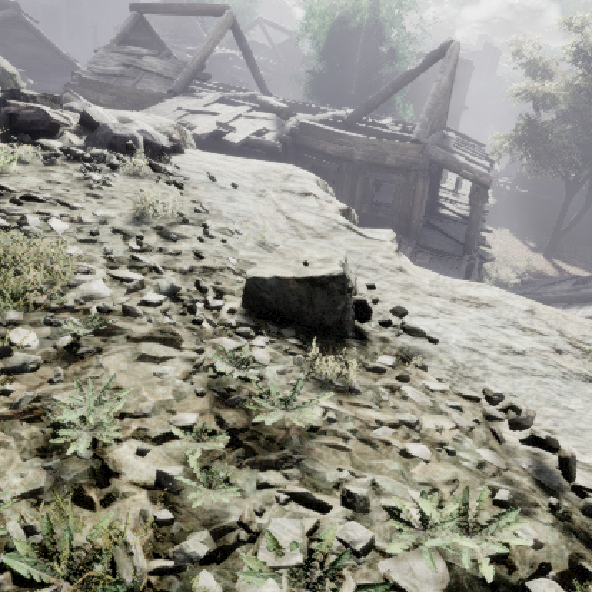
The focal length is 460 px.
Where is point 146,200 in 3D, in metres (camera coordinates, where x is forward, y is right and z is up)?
(4.03, -1.27, 0.78)

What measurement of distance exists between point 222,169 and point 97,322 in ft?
15.4

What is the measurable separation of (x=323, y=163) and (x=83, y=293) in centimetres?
1510

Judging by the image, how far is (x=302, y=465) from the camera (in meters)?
1.71

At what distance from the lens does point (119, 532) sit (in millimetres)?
1311

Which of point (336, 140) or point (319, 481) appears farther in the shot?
point (336, 140)

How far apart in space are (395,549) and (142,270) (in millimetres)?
2279

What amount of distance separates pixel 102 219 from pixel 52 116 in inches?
118

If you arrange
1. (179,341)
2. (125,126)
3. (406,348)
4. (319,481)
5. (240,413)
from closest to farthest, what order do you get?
(319,481) → (240,413) → (179,341) → (406,348) → (125,126)

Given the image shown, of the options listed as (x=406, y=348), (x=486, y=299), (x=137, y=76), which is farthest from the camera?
(x=137, y=76)

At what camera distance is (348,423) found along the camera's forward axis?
200 centimetres

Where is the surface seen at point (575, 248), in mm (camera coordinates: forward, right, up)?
(32079, 19358, 3170)

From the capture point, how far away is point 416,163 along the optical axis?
15612 millimetres

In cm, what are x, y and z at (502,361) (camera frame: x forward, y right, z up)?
(295, 135, -44)

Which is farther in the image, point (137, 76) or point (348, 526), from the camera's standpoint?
point (137, 76)

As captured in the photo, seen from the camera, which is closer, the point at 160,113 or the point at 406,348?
the point at 406,348

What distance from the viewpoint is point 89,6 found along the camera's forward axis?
49.7 metres

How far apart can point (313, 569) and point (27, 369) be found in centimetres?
142

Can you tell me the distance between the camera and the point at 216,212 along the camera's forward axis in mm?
4650

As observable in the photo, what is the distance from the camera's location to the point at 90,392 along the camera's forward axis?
178 centimetres

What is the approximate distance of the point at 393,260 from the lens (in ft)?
13.7

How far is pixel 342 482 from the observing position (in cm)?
166

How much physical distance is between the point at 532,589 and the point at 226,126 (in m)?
14.5
